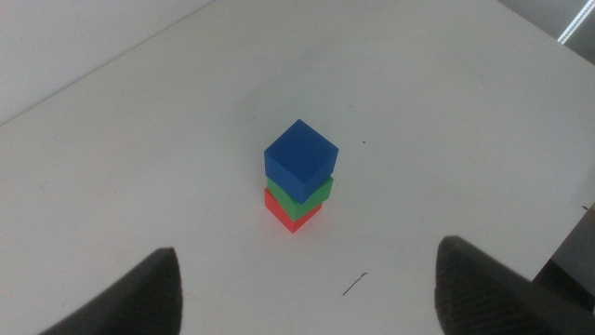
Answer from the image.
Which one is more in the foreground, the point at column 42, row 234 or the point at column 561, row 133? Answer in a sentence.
It looks like the point at column 42, row 234 is nearer.
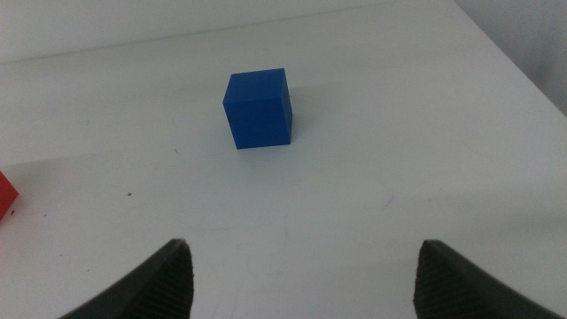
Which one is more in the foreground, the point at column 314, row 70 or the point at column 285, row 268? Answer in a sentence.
It looks like the point at column 285, row 268 is nearer.
